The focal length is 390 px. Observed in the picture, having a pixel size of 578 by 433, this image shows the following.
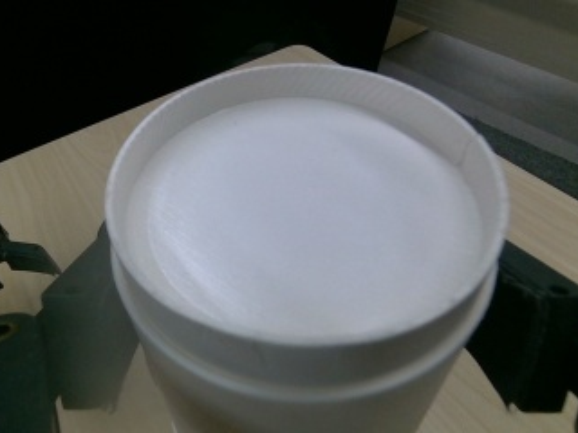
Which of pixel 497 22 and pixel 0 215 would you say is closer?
pixel 0 215

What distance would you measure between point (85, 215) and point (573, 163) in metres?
1.532

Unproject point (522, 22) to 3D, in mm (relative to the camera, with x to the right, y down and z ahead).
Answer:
(728, -609, 1282)

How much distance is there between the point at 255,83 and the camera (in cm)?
9.0

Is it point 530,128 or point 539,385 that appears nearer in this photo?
point 539,385

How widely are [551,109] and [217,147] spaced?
172.9 centimetres

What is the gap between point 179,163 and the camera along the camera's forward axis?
0.262ft

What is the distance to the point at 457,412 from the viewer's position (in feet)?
0.927

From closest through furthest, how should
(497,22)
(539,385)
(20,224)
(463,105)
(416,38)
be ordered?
1. (539,385)
2. (20,224)
3. (497,22)
4. (463,105)
5. (416,38)

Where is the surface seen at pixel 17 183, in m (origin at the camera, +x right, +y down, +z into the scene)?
(-0.315, -0.039, 0.428)

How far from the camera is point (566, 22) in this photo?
3.949ft

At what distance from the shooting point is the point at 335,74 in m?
0.091

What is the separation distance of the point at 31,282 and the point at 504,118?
62.63 inches

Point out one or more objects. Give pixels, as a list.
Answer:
- top cup (300, 208)

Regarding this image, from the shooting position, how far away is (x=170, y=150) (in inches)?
3.21

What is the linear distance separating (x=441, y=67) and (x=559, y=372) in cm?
185.7

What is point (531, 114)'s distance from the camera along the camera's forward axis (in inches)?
58.10

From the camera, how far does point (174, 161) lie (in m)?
0.080
